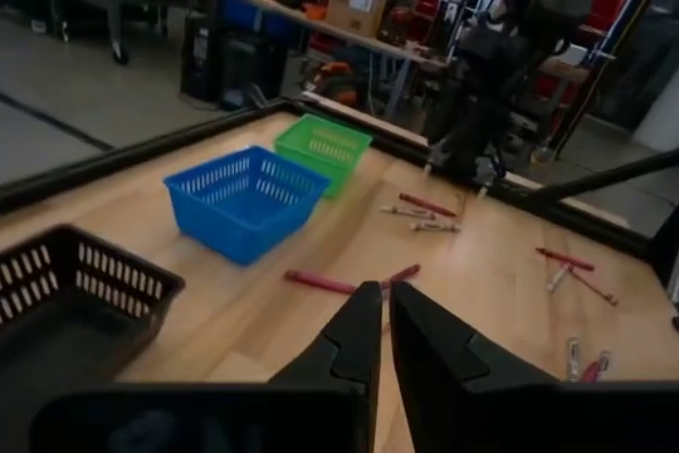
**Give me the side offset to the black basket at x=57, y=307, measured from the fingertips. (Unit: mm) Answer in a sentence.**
I need to move sideways to line up with the black basket at x=57, y=307, and the move is 232 mm left.

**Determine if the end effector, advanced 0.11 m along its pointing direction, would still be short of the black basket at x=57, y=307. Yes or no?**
yes

